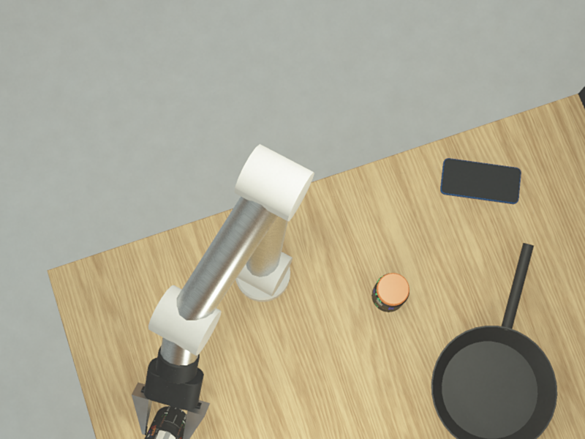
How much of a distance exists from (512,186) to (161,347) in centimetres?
79.7

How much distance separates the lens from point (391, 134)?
2.77m

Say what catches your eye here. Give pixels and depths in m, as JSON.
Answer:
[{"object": "pan", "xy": [496, 377], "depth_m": 1.822}]

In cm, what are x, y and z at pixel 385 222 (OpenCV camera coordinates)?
(18.8, 0.5, 189.3)

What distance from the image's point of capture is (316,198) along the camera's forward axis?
6.245ft

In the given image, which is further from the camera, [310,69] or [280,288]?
[310,69]

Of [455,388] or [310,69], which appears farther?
[310,69]

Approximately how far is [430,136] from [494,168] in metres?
0.88

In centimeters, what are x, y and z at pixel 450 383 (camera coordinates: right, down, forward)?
(30.6, 31.7, 182.0)

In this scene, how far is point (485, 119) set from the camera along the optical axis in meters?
2.79

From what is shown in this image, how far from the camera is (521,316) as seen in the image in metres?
1.85

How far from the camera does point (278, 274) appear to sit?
67.64 inches

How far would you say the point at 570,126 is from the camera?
1.94m

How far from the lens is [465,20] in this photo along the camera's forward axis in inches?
112.39

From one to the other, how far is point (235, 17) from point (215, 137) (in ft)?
1.27

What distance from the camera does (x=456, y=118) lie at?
109.68 inches

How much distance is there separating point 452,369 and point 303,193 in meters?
0.62
